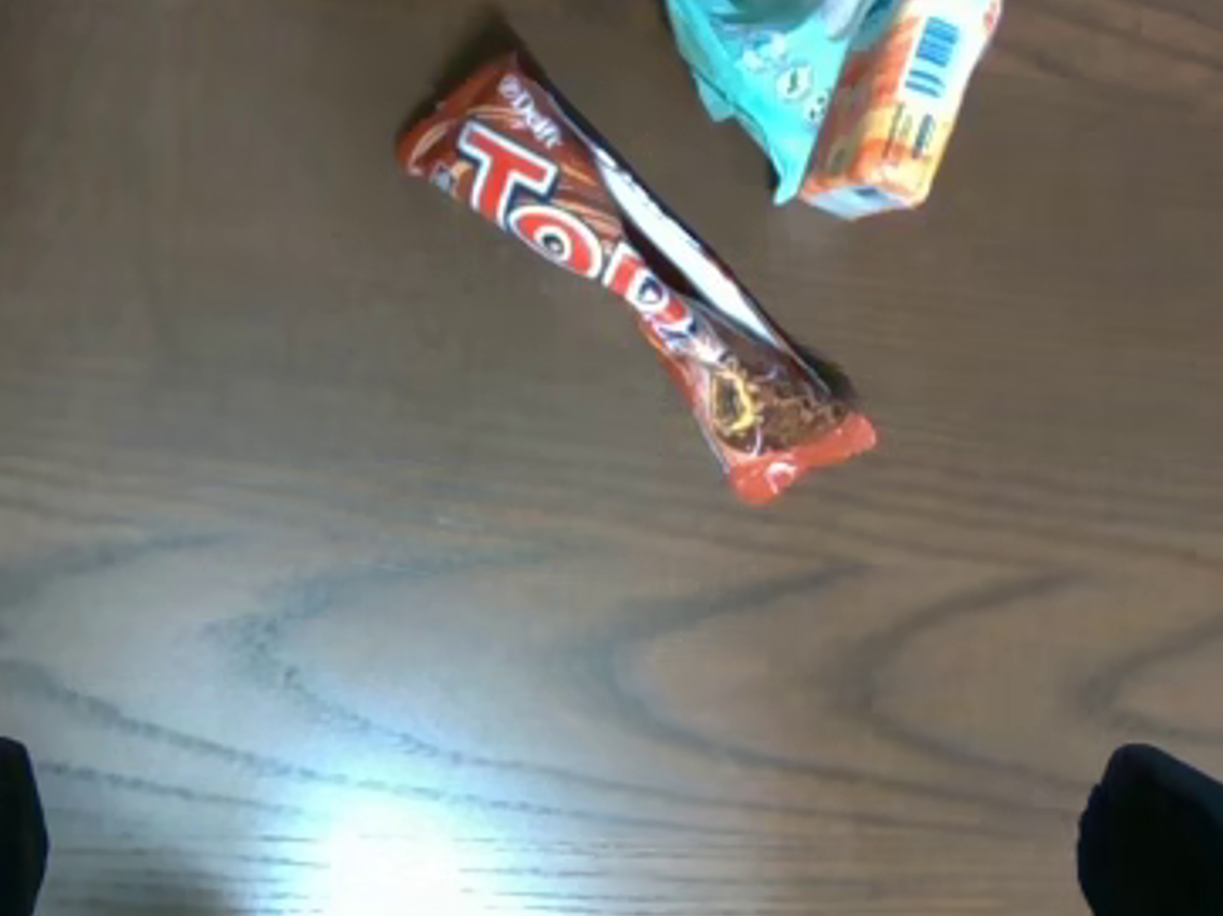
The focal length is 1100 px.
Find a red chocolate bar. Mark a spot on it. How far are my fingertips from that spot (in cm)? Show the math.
Where the fingertips would meet: at (546, 805), depth: about 9.5 cm
Red chocolate bar: at (498, 147), depth: about 32.5 cm
Ahead = object depth - fingertip depth = 32.5 - 9.5 = 23.0 cm
Right of the fingertips: about -1.6 cm
Down from the fingertips: about -11.3 cm
Total distance = sqrt(ahead^2 + right^2 + down^2) = sqrt(23.0^2 + (-1.6)^2 + (-11.3)^2) = 25.7 cm
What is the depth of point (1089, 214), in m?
0.400
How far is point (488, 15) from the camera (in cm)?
36.2
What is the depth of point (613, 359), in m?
0.372
